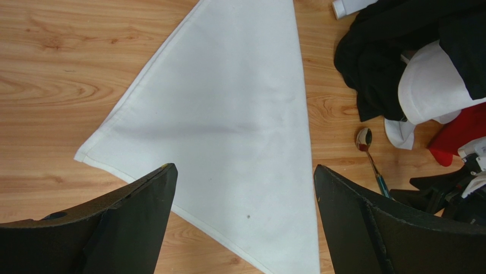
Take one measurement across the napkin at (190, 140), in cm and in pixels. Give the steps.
Physical size: about 33.8 cm
Endpoints: (79, 148), (309, 133)
Apparent size = sqrt((309 - 79)^2 + (148 - 133)^2) = 230 px
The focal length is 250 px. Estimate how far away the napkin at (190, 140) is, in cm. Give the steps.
Distance from the camera = focal length * physical size / apparent size = 250 * 33.8 / 230 = 36.7 cm
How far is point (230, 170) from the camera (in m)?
0.380
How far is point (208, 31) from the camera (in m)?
0.364
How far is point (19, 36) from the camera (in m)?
0.290
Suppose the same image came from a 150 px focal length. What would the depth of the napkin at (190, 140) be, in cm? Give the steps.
Distance from the camera = focal length * physical size / apparent size = 150 * 33.8 / 230 = 22.0 cm
